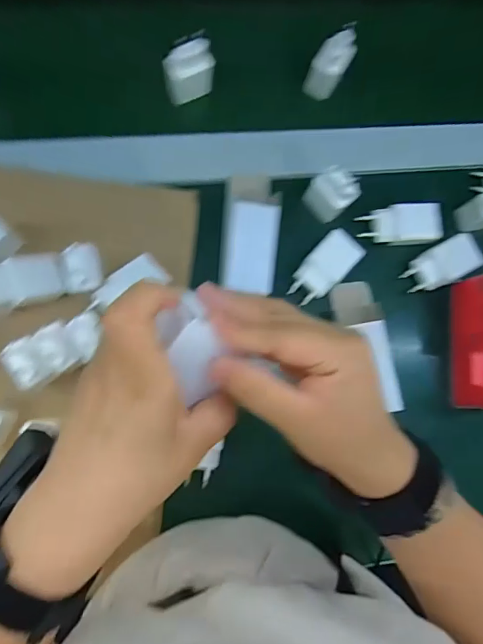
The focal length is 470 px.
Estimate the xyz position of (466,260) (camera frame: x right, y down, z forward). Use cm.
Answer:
(23.2, -6.4, 48.0)

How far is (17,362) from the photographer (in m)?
0.383

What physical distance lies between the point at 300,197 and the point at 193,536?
342 millimetres

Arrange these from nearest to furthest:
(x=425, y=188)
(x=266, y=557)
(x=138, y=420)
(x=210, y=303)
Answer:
(x=138, y=420), (x=210, y=303), (x=266, y=557), (x=425, y=188)

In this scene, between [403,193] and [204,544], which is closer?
[204,544]

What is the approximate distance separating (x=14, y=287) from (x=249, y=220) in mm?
223

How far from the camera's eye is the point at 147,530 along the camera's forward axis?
433 millimetres

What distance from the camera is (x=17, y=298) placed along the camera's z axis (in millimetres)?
406

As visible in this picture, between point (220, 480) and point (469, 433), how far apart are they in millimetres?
265

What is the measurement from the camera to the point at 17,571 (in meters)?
0.202

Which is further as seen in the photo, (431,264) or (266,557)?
(431,264)

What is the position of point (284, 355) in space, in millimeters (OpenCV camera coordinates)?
(21, 16, 226)

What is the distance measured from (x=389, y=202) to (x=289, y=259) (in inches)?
4.95

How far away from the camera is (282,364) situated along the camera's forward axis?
22.7cm

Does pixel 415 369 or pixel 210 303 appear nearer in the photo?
pixel 210 303

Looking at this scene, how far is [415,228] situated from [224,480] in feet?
1.053

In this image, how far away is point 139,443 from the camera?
0.211 metres

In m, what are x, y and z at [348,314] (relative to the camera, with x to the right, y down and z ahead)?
(0.109, -0.007, 0.476)

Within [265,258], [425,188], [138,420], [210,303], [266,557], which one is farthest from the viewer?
[425,188]

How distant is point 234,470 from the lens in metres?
0.461

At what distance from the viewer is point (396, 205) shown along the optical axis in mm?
491

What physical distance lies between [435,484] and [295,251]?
281mm

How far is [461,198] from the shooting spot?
51.2 cm
